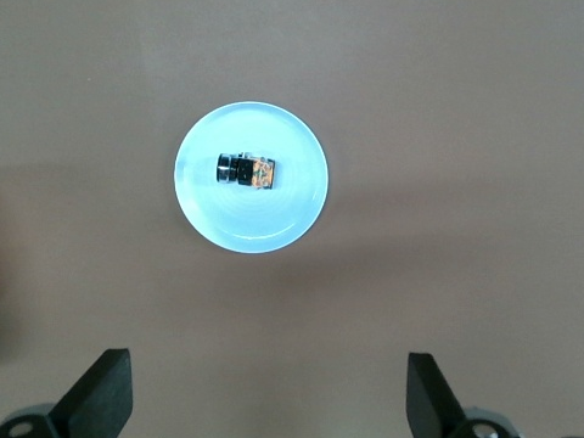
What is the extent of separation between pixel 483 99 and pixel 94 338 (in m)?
0.589

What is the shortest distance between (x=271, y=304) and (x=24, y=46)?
0.436 m

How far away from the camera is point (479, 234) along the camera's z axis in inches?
23.72

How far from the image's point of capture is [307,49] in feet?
1.807

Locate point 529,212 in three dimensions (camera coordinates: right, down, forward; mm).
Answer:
(306, -9, 595)

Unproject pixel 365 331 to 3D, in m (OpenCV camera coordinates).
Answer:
(0.099, 0.150, 0.635)

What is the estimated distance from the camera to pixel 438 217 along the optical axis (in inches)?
23.53

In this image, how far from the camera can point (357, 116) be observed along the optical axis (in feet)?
1.866

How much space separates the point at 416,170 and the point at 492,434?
0.505 metres

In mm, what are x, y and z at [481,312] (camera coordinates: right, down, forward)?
(253, 124, 627)

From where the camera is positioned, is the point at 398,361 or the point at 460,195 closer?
the point at 460,195

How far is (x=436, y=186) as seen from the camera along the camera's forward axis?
588 millimetres

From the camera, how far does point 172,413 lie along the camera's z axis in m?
0.665

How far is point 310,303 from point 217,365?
154mm

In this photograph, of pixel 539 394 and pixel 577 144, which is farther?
pixel 539 394

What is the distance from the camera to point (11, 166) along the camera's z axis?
23.03 inches

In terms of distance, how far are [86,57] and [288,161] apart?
270 millimetres

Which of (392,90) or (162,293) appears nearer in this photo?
(392,90)

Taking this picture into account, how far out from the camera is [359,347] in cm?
64.0

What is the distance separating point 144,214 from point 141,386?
0.240m

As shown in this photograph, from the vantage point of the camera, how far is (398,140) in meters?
0.575
